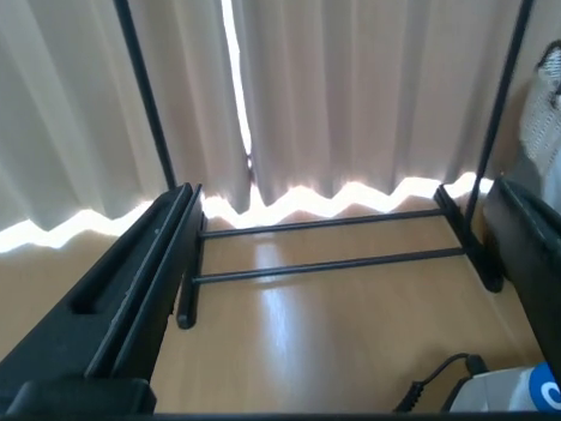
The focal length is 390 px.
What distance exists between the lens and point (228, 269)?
3.461 ft

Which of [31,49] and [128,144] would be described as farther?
[128,144]

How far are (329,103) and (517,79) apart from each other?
509 millimetres

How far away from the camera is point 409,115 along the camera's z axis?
3.474 feet

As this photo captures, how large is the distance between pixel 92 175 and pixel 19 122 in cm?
20.3

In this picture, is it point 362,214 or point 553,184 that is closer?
point 553,184

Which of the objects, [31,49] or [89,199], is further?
[89,199]

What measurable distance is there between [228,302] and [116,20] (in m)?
0.676

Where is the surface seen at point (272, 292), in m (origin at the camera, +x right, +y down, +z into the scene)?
(-0.019, 0.200, 0.982)

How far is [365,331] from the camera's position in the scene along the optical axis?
87.4 centimetres

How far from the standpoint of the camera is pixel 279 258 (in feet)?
3.502

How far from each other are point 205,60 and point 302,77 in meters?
0.233

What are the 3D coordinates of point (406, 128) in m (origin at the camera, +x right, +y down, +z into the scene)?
(0.353, -0.230, 1.085)

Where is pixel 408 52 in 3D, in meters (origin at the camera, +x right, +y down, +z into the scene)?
(0.306, -0.381, 0.927)

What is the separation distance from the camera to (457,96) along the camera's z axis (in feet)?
3.378

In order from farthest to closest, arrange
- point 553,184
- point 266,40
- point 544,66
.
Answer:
point 266,40
point 544,66
point 553,184

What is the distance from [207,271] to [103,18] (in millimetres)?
627

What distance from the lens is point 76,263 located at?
3.707 ft

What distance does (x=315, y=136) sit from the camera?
1.072 meters

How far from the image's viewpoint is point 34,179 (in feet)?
3.728

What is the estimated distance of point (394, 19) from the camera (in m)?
0.881

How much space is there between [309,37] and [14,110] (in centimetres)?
74.4

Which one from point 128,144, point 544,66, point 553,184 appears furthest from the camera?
point 128,144
